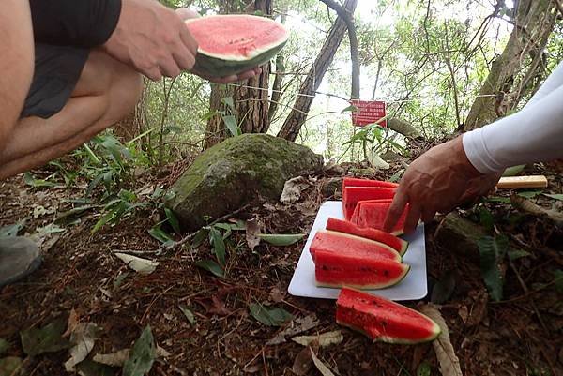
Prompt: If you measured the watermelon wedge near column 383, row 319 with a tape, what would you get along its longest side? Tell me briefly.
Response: Looks like 183 mm.

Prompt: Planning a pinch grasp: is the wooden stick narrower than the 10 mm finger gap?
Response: no

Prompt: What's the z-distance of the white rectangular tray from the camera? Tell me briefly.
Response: Estimated at 1029 mm.

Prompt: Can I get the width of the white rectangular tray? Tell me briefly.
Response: 244 mm, roughly.

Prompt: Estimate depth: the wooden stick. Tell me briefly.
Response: It's about 1255 mm away.

